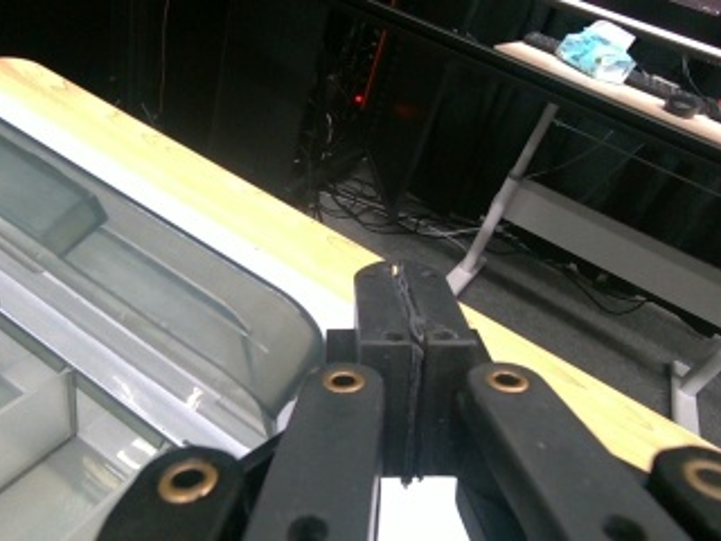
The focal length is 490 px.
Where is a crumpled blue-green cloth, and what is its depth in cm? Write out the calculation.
Location: (595, 52)
Endpoints: (570, 34), (633, 66)
Span in pixels = sqrt((633 - 570)^2 + (66 - 34)^2) = 71 px
True span: about 14.6 cm
Distance from the camera = focal length * true span / span in pixels = 490 * 14.6 / 71 = 100.8 cm
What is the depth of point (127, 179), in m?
0.366
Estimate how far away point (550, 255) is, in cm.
189.4
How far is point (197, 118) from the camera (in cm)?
145.3
